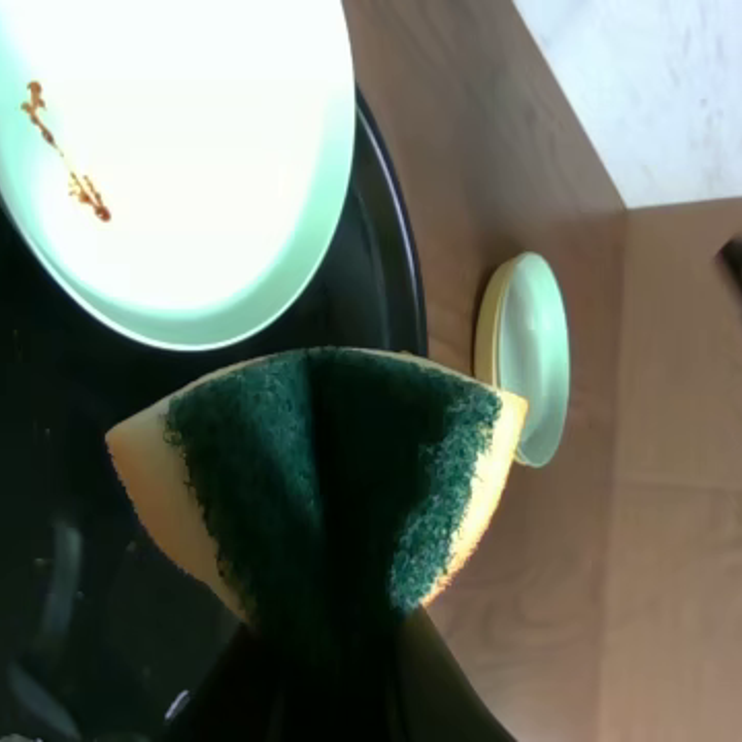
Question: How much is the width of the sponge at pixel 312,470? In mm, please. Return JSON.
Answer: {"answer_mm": 37}

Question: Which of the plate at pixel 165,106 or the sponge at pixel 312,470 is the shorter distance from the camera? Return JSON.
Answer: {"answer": "sponge"}

